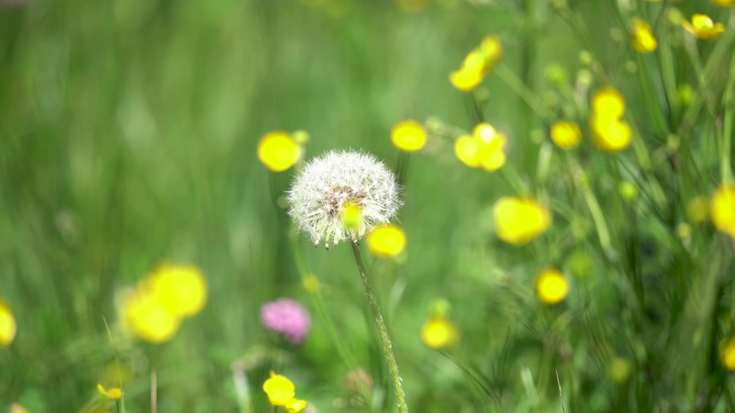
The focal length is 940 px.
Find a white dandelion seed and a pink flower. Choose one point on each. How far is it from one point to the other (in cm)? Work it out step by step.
White dandelion seed: at (341, 196), depth ≈ 32.7 cm
Pink flower: at (286, 319), depth ≈ 43.1 cm
Difference in the image plane ≈ 6.2 cm
Depth difference = 43.1 − 32.7 = 10.4 cm
Total distance = √(difference in the image plane² + depth difference²) = √(6.2² + 10.4²) = 12.1 cm
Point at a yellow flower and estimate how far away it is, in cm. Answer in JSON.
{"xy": [519, 219], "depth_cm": 37.9}
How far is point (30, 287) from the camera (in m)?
0.466
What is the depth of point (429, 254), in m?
0.515
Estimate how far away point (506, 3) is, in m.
0.483
